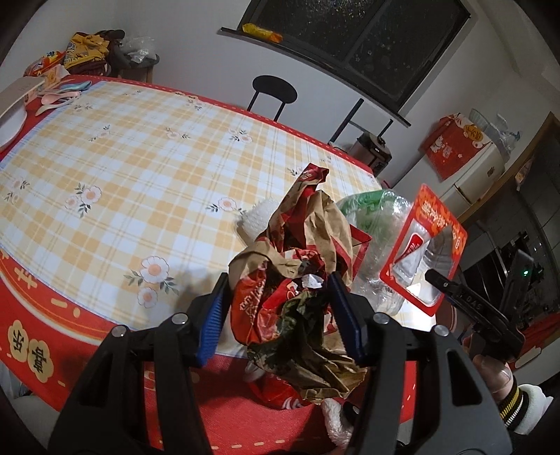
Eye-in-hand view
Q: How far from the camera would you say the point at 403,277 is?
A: 26.9 centimetres.
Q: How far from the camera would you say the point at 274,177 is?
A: 45.5 centimetres.
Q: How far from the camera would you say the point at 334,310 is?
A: 9.8 centimetres.
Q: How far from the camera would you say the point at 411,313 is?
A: 37.9 centimetres.
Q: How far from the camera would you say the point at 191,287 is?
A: 25.0 centimetres.
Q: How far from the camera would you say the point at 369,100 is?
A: 129.5 centimetres.
